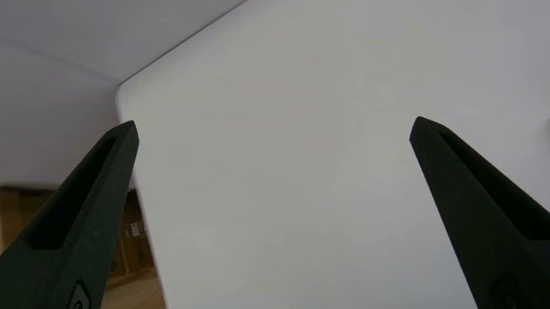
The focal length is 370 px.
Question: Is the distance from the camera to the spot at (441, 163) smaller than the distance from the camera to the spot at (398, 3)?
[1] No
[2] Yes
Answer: 2

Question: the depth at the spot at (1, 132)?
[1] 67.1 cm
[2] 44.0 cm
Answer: 1

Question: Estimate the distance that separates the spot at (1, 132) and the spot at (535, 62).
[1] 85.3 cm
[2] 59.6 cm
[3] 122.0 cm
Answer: 1

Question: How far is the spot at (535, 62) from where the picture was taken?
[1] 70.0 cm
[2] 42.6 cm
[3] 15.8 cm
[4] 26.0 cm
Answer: 2

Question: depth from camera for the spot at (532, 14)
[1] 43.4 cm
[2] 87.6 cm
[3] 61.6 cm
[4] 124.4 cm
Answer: 1

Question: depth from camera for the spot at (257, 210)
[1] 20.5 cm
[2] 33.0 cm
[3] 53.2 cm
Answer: 3

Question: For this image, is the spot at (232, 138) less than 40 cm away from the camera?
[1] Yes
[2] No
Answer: 2

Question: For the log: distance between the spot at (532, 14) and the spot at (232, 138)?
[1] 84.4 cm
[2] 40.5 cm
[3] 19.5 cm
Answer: 2

